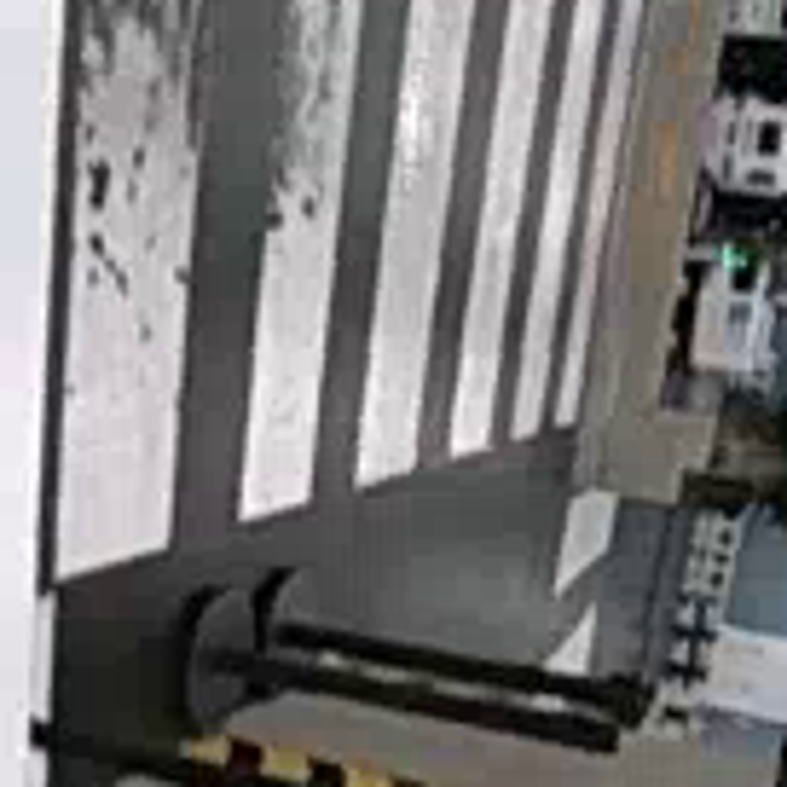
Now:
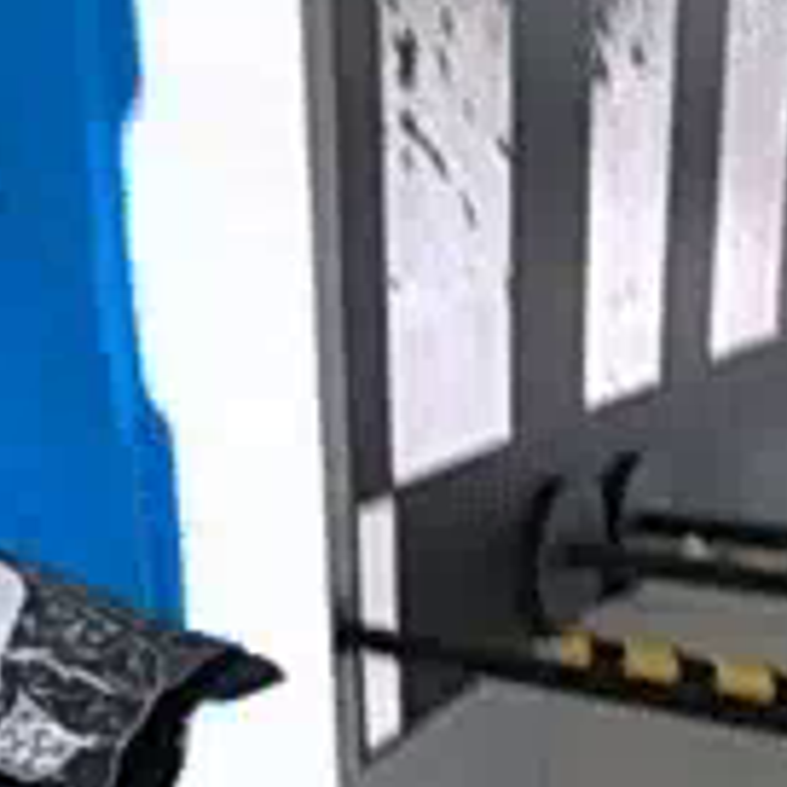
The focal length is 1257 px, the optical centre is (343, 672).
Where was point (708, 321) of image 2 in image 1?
[355, 451]
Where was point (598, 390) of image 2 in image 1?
[252, 506]
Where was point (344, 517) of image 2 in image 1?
hidden
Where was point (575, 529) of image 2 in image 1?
[226, 637]
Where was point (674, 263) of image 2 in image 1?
[328, 396]
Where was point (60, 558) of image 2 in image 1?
out of view
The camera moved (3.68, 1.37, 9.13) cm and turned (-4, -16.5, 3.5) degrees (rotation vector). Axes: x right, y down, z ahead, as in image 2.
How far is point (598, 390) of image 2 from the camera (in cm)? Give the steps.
Match in image 1: (252, 506)
Lens distortion: small
Corrected for the turn = (252, 506) rotated by (4, 16.5, -3.5) degrees = (606, 406)
Shift in y = 406 - 390 = 16 px
Pixels from centre = 406 - 672 = -266 px
Depth = (focal length * move down - pixels from centre * move ahead) / shift = (1257 * 1.37 - (-266) * 9.13) / 16 = (1722.09 - (-2428.58)) / 16 = 4150.67 / 16 = 259.4 cm
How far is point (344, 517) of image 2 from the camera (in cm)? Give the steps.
Match in image 1: hidden, so can't triangulate
Estimated depth ≈ 195.1 cm
